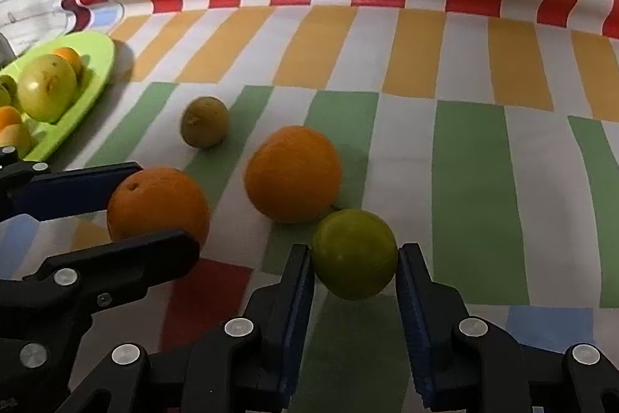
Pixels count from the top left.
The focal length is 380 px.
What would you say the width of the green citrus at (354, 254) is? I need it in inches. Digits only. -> 1.0
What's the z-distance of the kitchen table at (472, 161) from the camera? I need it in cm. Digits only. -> 17.9
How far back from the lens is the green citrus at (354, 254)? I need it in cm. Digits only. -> 10.8
